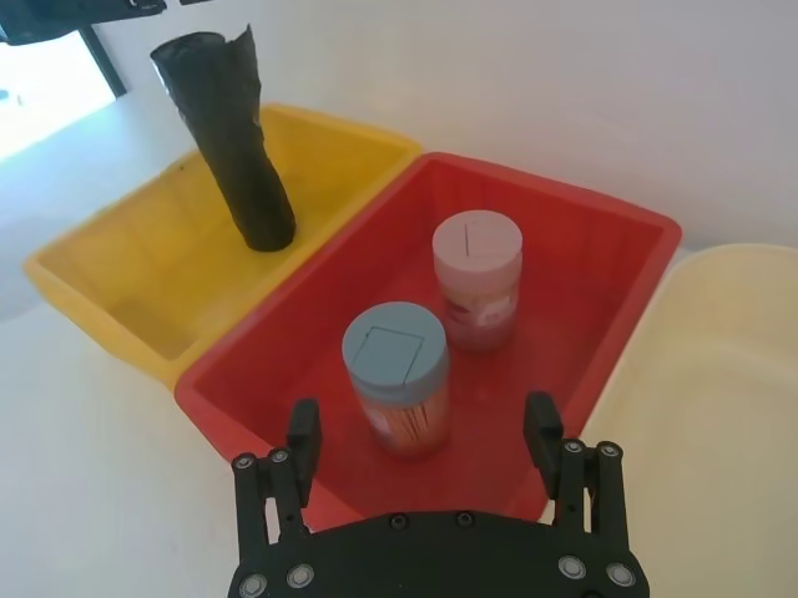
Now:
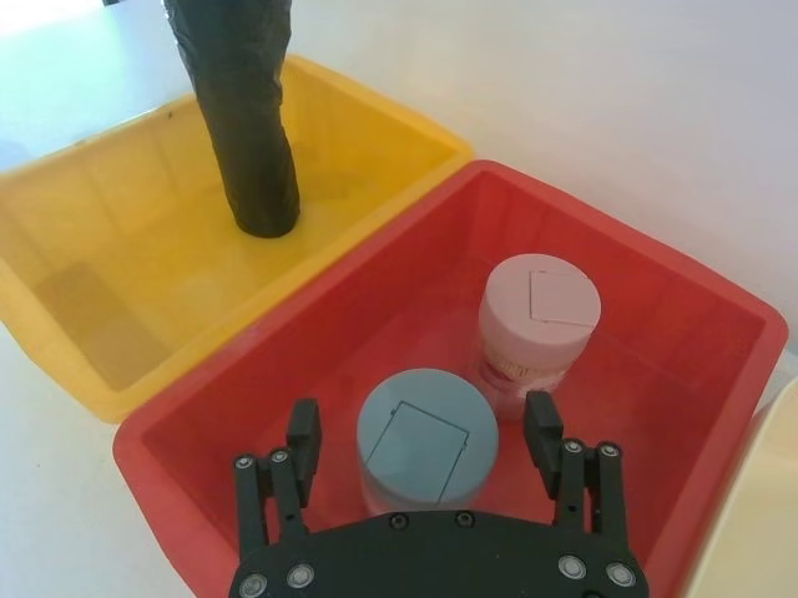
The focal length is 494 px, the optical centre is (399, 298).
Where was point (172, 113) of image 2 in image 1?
[183, 166]
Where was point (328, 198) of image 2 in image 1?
[318, 212]
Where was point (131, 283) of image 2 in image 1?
[171, 304]
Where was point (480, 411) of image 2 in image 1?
[431, 323]
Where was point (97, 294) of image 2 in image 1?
[146, 316]
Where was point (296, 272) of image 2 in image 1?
[291, 260]
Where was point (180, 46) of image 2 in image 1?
[180, 111]
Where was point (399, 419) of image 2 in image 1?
[372, 338]
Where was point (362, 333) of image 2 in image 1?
[356, 306]
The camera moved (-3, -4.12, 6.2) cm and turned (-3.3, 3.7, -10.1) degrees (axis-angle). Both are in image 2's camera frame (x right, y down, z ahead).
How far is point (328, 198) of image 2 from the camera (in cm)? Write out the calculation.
In image 1: (318, 212)
Lens distortion: small
With the camera's turn undone = (318, 212) rotated by (3.3, -3.7, 10.1) degrees = (303, 165)
Disparity in y = 165 - 198 = -33 px
Pixels from centre = 165 - 298 = -133 px
Depth = (focal length × move down - pixels from centre × move ahead) / disparity = (494 × (-4.12) - (-133) × 6.2) / (-33) = (-2035.28 - (-824.6)) / (-33) = -1210.68 / (-33) = 36.7 cm
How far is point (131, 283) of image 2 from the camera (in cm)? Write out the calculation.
In image 1: (171, 304)
Lens distortion: small
With the camera's turn undone = (171, 304) rotated by (3.3, -3.7, 10.1) degrees = (136, 231)
Disparity in y = 231 - 283 = -52 px
Pixels from centre = 231 - 298 = -67 px
Depth = (focal length × move down - pixels from centre × move ahead) / disparity = (494 × (-4.12) - (-67) × 6.2) / (-52) = (-2035.28 - (-415.4)) / (-52) = -1619.88 / (-52) = 31.2 cm
